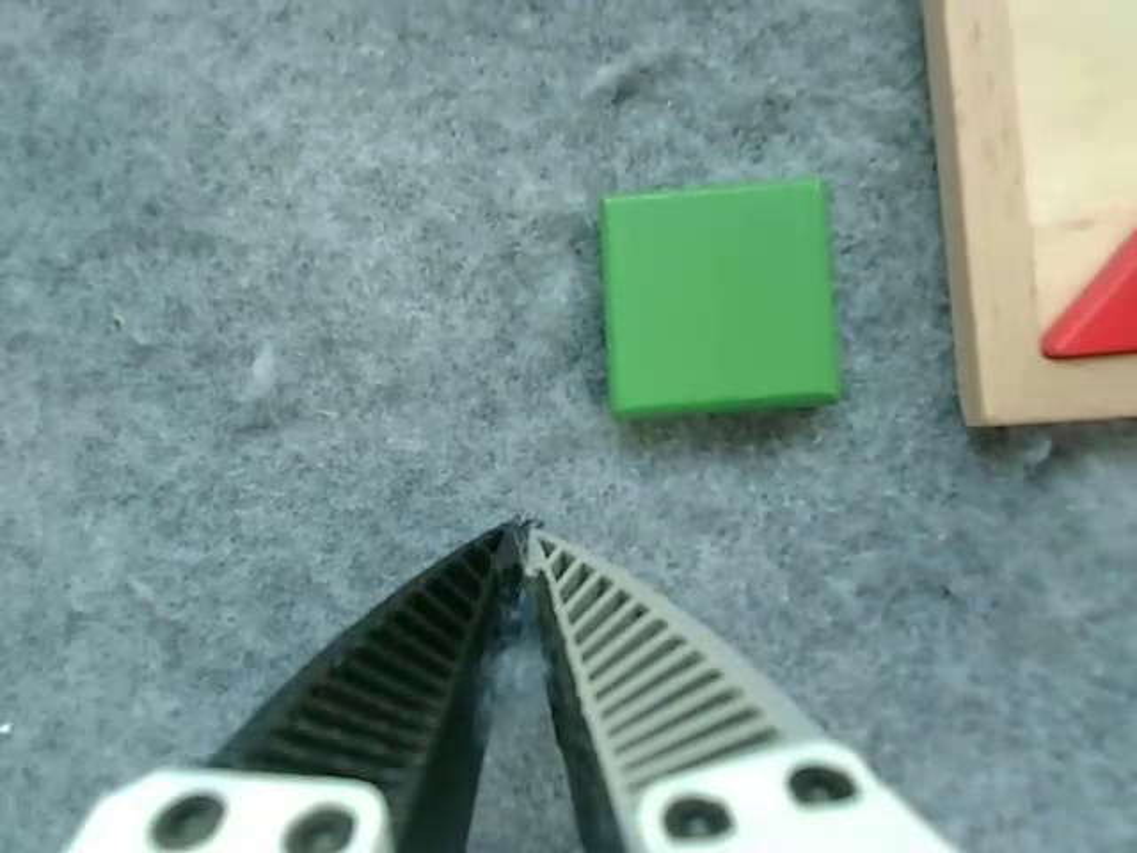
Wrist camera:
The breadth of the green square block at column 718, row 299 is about 3.4 cm.
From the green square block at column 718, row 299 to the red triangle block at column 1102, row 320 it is 5.5 cm.
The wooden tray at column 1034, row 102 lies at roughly 12.5 cm from the camera.
